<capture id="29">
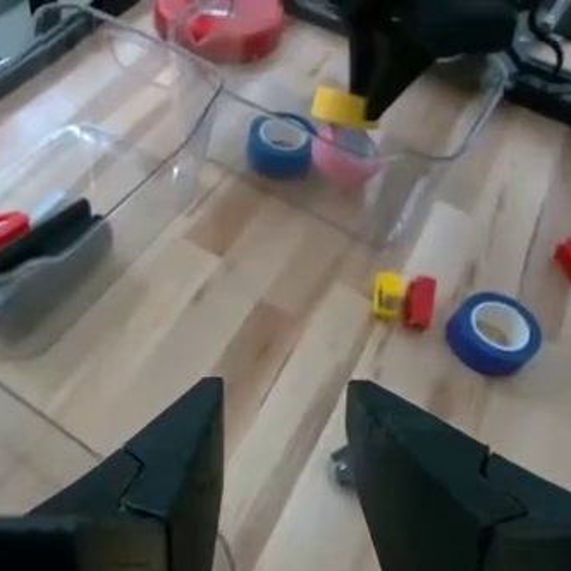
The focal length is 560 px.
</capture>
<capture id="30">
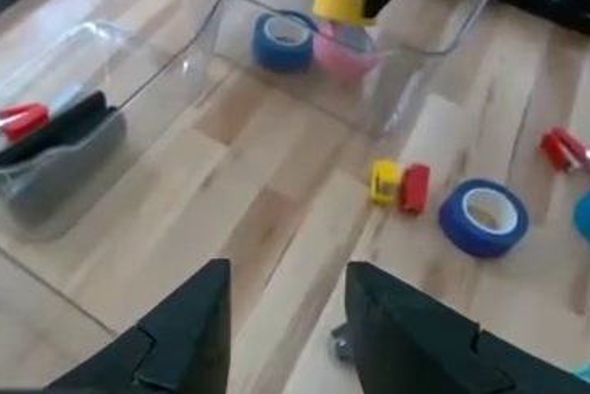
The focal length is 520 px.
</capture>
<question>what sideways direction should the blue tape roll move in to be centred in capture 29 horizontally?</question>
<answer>left</answer>
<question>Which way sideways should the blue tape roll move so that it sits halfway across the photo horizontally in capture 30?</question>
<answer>left</answer>
